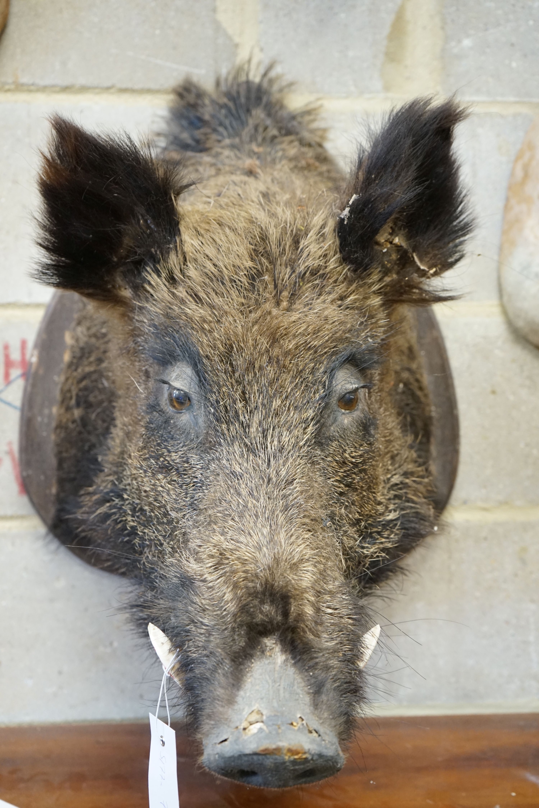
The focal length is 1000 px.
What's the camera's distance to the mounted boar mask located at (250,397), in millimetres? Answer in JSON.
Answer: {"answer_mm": 718}
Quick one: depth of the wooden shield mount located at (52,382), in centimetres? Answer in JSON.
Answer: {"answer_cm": 94.2}
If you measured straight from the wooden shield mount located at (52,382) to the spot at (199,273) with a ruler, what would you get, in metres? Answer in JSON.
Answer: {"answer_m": 0.242}
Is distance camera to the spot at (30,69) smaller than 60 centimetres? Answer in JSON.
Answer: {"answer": false}
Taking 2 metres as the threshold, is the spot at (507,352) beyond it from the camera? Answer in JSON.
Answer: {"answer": false}
